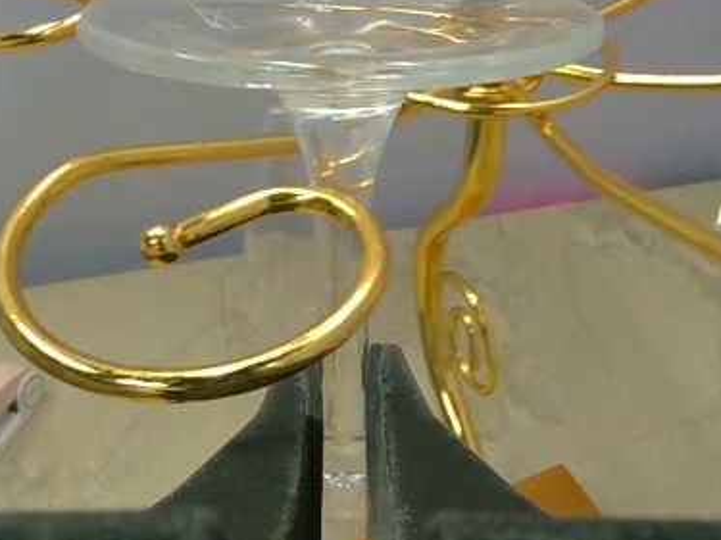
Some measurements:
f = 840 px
Looking through the camera, the point at (x=612, y=327) is about 56 centimeters away.
The camera's distance to the point at (x=402, y=318) comes out to 58 centimeters.
Measured from the camera, the farther of the point at (x=39, y=60) and the point at (x=623, y=223) is the point at (x=623, y=223).
